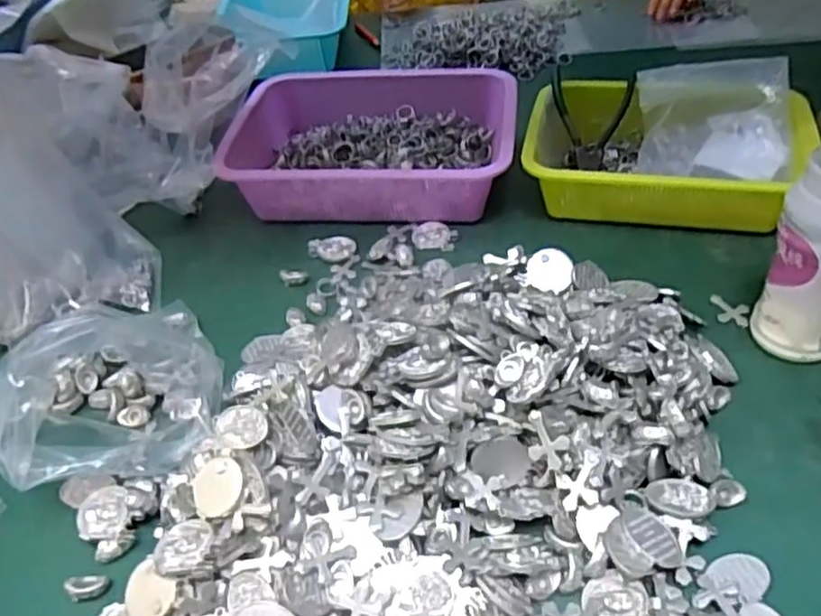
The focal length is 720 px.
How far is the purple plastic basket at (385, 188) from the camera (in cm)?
80.3
